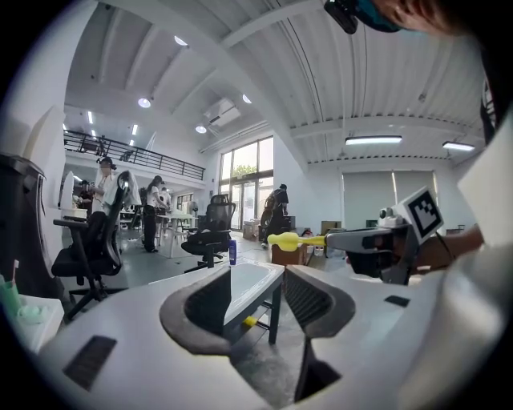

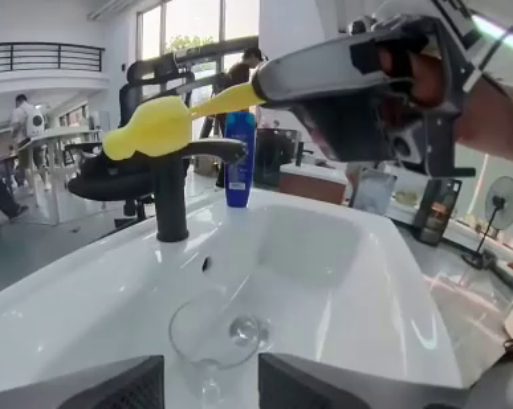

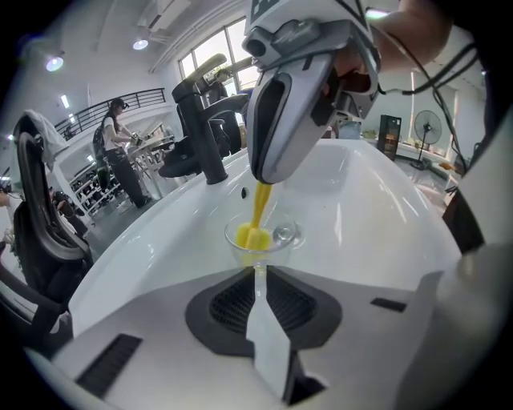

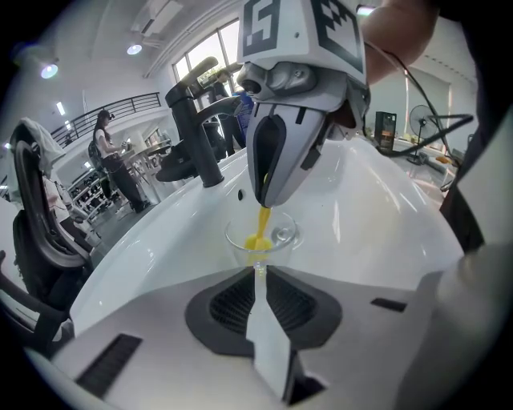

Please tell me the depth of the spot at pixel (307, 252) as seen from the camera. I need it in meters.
0.21

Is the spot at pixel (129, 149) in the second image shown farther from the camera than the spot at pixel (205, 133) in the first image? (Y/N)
N

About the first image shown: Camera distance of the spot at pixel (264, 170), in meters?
4.97

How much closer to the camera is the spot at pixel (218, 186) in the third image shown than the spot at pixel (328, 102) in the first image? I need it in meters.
1.22

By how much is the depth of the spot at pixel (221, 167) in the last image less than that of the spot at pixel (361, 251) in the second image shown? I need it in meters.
0.06

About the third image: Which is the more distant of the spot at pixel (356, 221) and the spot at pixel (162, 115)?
spot at pixel (162, 115)

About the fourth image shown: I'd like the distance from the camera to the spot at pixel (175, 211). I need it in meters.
0.17

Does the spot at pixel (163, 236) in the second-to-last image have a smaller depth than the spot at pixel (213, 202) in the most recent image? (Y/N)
Y

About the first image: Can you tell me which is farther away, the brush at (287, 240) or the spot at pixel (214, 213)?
spot at pixel (214, 213)

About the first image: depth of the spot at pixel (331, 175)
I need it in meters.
3.48

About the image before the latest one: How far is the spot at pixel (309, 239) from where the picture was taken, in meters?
0.23

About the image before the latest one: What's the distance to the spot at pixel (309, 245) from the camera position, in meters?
0.22

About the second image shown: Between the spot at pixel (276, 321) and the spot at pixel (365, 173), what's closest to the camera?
spot at pixel (276, 321)

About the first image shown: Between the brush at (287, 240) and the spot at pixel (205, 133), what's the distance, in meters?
7.76

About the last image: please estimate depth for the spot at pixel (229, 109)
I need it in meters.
0.14

